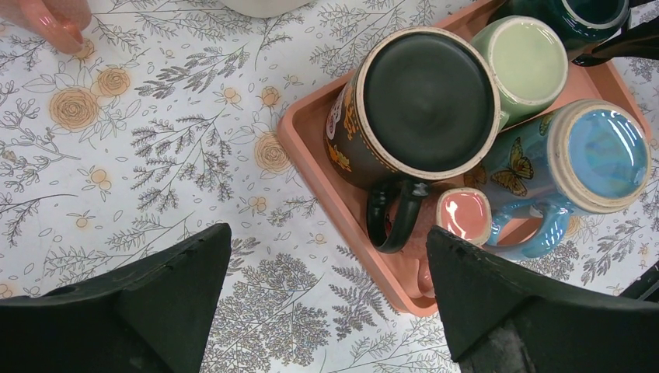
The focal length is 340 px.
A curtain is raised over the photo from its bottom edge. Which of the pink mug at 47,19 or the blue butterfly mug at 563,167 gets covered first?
the blue butterfly mug

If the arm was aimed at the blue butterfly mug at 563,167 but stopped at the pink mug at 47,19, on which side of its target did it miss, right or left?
left

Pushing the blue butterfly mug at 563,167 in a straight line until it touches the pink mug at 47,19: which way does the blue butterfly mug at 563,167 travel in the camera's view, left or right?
left

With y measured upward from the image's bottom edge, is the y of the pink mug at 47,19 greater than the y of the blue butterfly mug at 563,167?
yes

